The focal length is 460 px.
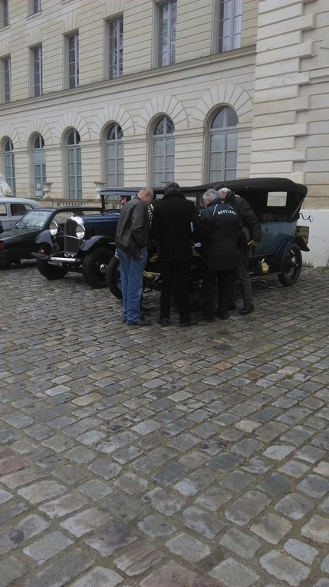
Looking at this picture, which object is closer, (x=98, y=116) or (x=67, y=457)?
(x=67, y=457)

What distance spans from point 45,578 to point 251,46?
54.3ft

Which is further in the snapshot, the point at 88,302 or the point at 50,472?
the point at 88,302

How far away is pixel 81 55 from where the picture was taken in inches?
864

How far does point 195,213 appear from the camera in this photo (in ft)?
19.3

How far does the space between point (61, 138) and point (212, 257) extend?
2011cm

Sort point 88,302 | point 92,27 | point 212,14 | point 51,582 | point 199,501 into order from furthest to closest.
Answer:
point 92,27 > point 212,14 > point 88,302 > point 199,501 > point 51,582

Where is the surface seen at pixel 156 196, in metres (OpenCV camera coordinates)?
(-0.13, -1.62, 7.79)

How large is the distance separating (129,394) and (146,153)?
16926mm

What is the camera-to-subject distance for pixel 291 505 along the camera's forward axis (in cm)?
261

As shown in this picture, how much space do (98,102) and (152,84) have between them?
11.8 ft

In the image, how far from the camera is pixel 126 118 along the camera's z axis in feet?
65.9

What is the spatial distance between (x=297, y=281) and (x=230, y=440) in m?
6.57

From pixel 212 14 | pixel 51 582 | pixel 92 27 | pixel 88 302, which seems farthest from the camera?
pixel 92 27

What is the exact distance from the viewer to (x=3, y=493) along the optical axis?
107 inches

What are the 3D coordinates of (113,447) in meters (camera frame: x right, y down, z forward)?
(-0.35, 1.06, 3.19)

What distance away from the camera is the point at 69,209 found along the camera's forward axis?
997cm

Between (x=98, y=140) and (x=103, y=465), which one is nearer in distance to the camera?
(x=103, y=465)

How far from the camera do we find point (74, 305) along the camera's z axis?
729 centimetres

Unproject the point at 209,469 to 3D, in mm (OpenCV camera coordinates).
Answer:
(287, 1115, 2951)

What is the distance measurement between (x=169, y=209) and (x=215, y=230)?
0.69m

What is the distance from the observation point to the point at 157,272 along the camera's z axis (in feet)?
21.7

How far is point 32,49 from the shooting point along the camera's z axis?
25422 millimetres
